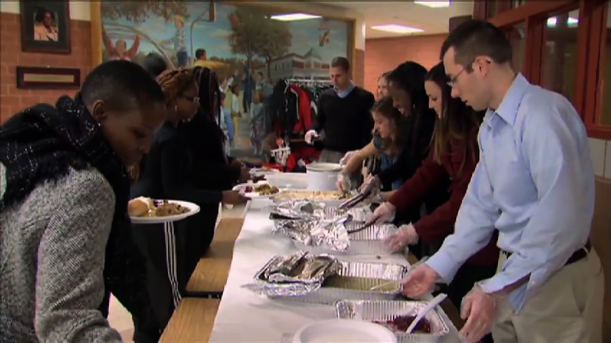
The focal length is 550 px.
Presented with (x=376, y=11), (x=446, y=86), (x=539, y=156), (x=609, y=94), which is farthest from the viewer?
(x=376, y=11)

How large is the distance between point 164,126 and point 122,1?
142 inches

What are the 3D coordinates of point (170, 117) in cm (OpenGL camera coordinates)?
(-52, 21, -212)

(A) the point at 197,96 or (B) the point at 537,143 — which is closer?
(B) the point at 537,143

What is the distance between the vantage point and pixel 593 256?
4.64 feet

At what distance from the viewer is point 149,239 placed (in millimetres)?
2035

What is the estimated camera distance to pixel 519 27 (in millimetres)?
3686

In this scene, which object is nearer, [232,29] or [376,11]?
[232,29]

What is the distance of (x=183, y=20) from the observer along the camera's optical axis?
5754 mm

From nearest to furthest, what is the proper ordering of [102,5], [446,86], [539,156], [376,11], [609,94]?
[539,156]
[446,86]
[609,94]
[102,5]
[376,11]

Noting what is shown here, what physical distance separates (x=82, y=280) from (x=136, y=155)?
287 mm

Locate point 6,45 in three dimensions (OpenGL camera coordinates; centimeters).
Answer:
(-248, 105, -459)

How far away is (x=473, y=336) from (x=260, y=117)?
5704 millimetres

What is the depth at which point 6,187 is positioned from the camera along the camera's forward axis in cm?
85

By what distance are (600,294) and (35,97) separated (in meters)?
4.65

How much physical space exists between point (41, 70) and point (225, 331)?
435cm

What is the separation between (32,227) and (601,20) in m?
2.69

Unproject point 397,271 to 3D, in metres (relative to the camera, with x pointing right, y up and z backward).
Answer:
(0.24, -0.26, -1.45)

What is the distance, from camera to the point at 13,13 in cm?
459

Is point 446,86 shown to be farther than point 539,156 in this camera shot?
Yes

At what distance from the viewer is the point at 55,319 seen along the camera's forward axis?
2.56 ft

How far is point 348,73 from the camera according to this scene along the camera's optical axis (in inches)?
173

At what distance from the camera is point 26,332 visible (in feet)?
2.89
